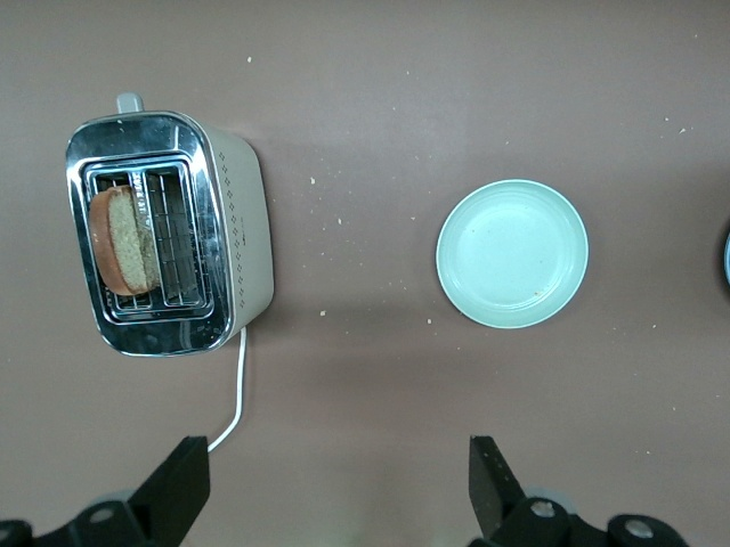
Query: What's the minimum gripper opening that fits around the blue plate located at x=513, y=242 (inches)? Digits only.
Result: 7.8
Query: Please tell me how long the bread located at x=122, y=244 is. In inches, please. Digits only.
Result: 4.1
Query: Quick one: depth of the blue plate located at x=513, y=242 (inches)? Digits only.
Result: 23.4
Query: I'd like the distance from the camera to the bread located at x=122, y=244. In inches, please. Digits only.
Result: 16.2
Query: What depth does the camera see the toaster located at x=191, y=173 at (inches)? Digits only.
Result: 16.8
